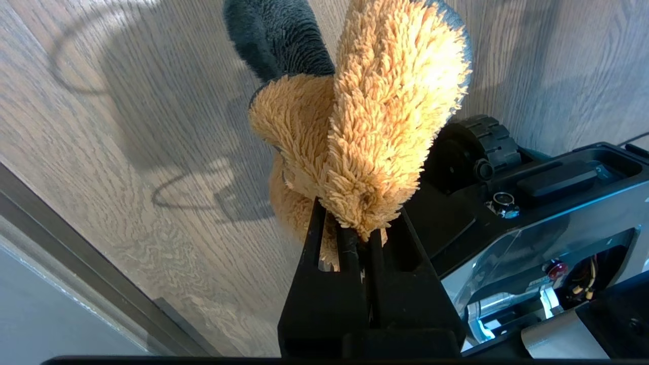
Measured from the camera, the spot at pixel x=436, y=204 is 41.6 centimeters away.
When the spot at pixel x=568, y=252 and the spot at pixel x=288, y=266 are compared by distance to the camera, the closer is the spot at pixel x=568, y=252.
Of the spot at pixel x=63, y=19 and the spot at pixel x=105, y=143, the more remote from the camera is the spot at pixel x=105, y=143.
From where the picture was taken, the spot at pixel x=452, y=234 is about 36.5 centimeters away.
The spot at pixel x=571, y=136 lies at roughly 67.5 centimeters from the camera.
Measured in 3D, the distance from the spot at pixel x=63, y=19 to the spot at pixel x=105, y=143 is 13.7 centimeters.
